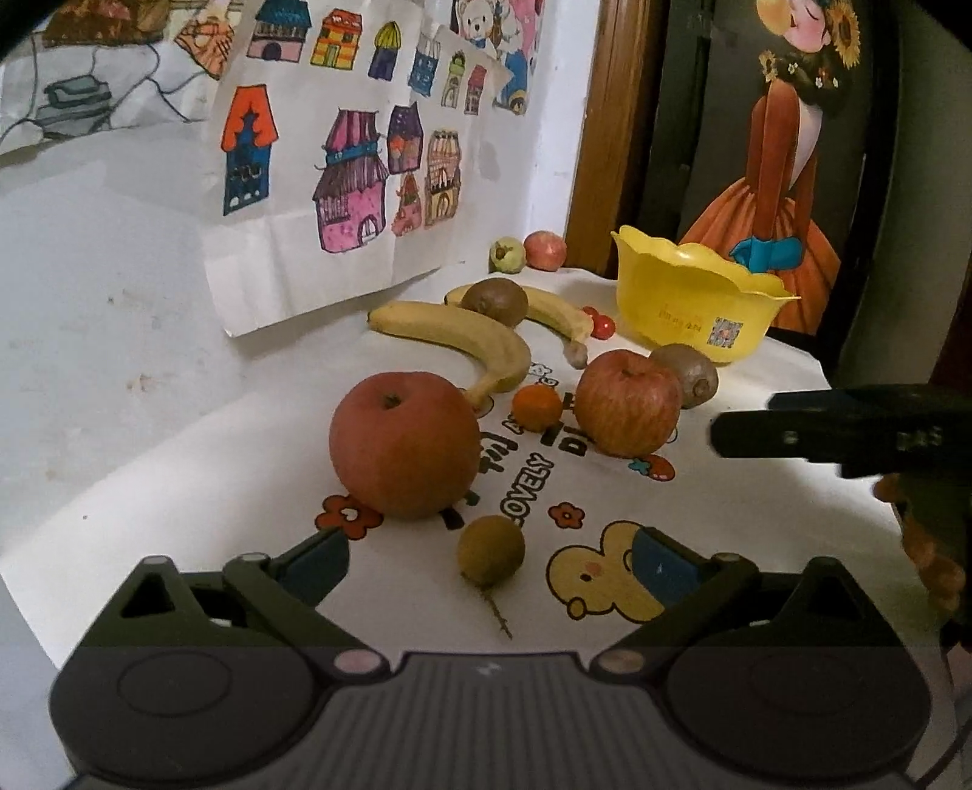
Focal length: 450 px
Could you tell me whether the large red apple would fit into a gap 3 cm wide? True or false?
False
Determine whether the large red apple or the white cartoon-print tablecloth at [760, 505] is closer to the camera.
large red apple
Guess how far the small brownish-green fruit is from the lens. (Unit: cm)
17.0
